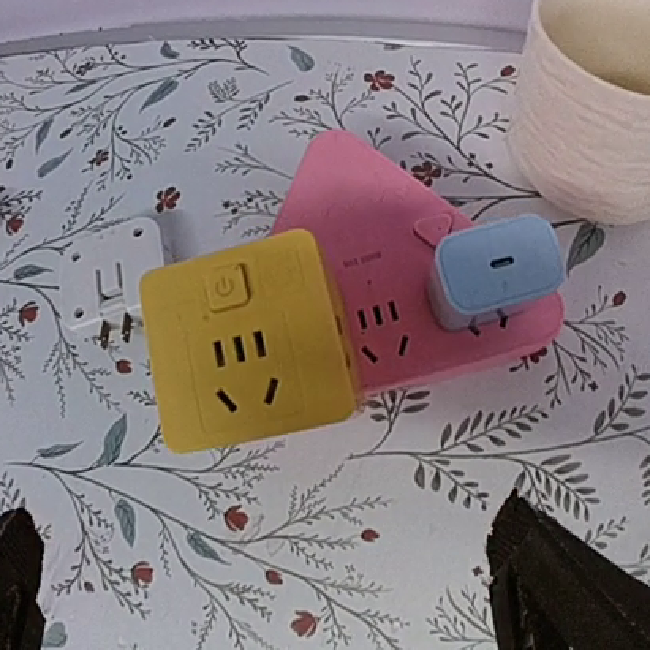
With respect to the gripper's fingertips, which is farther: the pink block at x=377, y=223 or the power button?
pink block

If the gripper kept going straight, would its path pass the yellow cube at x=244, y=321 more than 2 cm away? (Y/N)
N

would sliding the gripper to the right take it further from the light-blue charger? (Y/N)
N

Down or up in the image: which way moves the gripper toward the light-blue charger?
up

If the gripper were moved 10 cm forward, would its fingertips stop short of the light-blue charger? (Y/N)
N

